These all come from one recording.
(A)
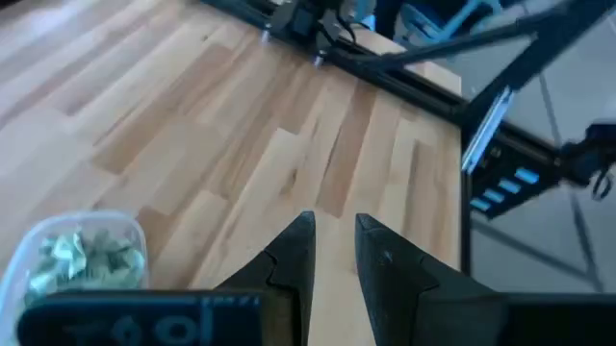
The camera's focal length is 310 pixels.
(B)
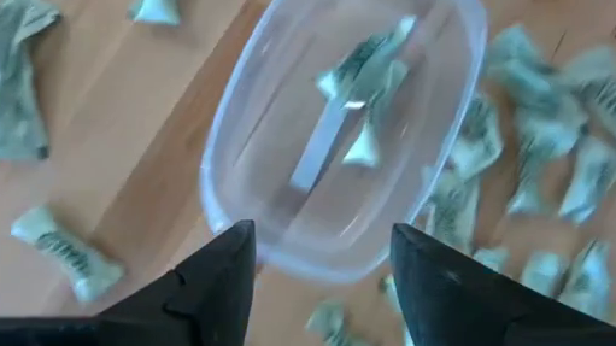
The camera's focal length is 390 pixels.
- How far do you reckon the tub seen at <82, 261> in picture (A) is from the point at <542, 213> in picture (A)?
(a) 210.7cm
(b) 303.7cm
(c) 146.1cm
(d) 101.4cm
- (a) 210.7cm
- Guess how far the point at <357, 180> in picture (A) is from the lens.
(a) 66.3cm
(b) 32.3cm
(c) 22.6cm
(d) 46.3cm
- (d) 46.3cm
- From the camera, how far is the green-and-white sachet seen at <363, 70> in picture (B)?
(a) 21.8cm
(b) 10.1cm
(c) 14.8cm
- (a) 21.8cm
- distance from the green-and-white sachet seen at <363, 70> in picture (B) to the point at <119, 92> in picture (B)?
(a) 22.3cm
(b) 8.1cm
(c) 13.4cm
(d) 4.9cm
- (c) 13.4cm
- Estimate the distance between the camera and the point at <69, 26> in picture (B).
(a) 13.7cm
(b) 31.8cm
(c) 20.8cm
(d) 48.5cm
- (c) 20.8cm
